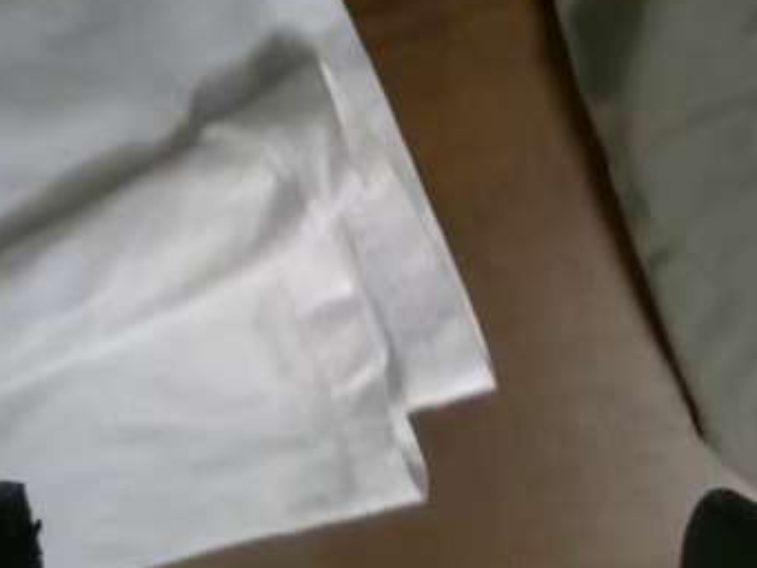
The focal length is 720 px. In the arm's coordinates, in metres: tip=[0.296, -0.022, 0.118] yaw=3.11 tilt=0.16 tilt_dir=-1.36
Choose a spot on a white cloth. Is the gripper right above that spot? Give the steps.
White cloth: pixel (83, 282)
Going straight down, the gripper lands at: (378, 260)
Error right in the picture ≈ -0.093 m
Error up in the picture ≈ -0.009 m
Picture right, in the arm's axes = (cos(yaw), sin(yaw)) = (cos(3.11), sin(3.11)) = (-1.000, 0.032)
Picture up, in the arm's axes = (-sin(yaw), cos(yaw)) = (-0.032, -1.000)
Move = error right × picture right + error up × picture up = -0.093 × (-1.000, 0.032) + (-0.009) × (-0.032, -1.000) = (0.093, 0.006) m
New position = tip + move = (0.296, -0.022) + (0.093, 0.006) = (0.389, -0.016) m
Length of the move = √(0.093² + 0.006²) = 0.093 m
Lined up (within 0.02 m)? 0.093 ≥ 0.02, so no
